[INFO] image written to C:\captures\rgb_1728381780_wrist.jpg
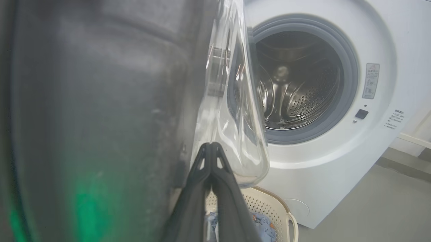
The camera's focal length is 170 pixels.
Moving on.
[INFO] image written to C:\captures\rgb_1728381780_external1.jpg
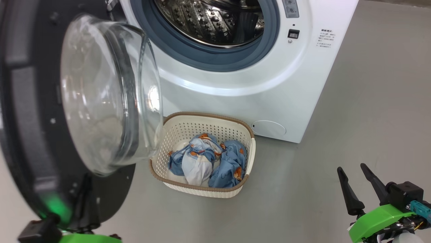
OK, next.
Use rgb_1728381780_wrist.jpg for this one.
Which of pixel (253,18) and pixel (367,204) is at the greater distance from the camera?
Pixel (367,204) is deeper.

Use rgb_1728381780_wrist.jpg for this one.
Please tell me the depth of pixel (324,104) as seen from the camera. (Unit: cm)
About 43.8 cm.

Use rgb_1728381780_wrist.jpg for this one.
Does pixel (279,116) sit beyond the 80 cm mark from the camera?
no

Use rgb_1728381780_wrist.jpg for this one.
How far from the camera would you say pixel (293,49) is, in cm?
That's 41.2 cm.

